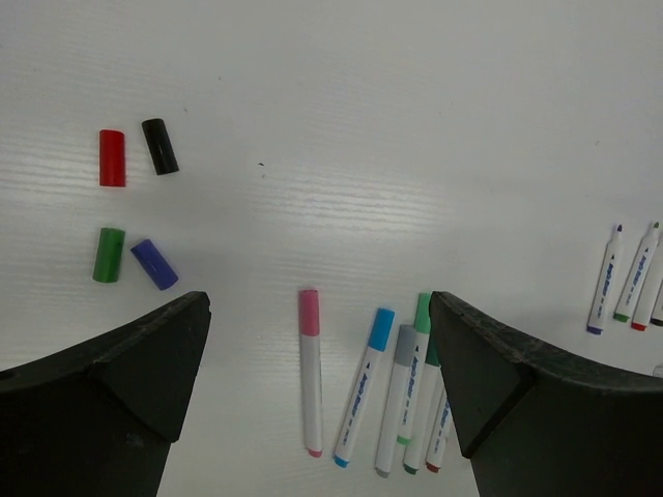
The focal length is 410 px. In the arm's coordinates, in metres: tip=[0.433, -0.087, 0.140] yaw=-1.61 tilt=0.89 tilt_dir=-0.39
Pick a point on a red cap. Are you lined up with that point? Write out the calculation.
Red cap: pixel (111, 140)
Where the gripper would land if lowered straight down: (250, 267)
Gap right in the image: about -0.077 m
Gap up in the image: about 0.075 m
Image right, in the arm's axes = (cos(yaw), sin(yaw)) = (cos(-1.61), sin(-1.61)) = (-0.039, -0.999)
Image up, in the arm's axes = (-sin(yaw), cos(yaw)) = (0.999, -0.039)
Move = gap right * image right + gap up * image up = -0.077 * (-0.039, -0.999) + 0.075 * (0.999, -0.039) = (0.078, 0.074) m
New position = tip + move = (0.433, -0.087) + (0.078, 0.074) = (0.511, -0.013) m
Length of the move = sqrt(0.078^2 + 0.074^2) = 0.108 m
Lined up (within 0.02 m)? 0.108 >= 0.02, so no
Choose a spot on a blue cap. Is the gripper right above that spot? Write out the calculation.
Blue cap: pixel (383, 321)
Where the gripper would land if lowered straight down: (250, 267)
Gap right in the image: about 0.098 m
Gap up in the image: about -0.044 m
Image right, in the arm's axes = (cos(yaw), sin(yaw)) = (cos(-1.61), sin(-1.61)) = (-0.039, -0.999)
Image up, in the arm's axes = (-sin(yaw), cos(yaw)) = (0.999, -0.039)
Move = gap right * image right + gap up * image up = 0.098 * (-0.039, -0.999) + (-0.044) * (0.999, -0.039) = (-0.048, -0.096) m
New position = tip + move = (0.433, -0.087) + (-0.048, -0.096) = (0.385, -0.183) m
Length of the move = sqrt((-0.048)^2 + (-0.096)^2) = 0.107 m
Lined up (within 0.02 m)? 0.107 >= 0.02, so no
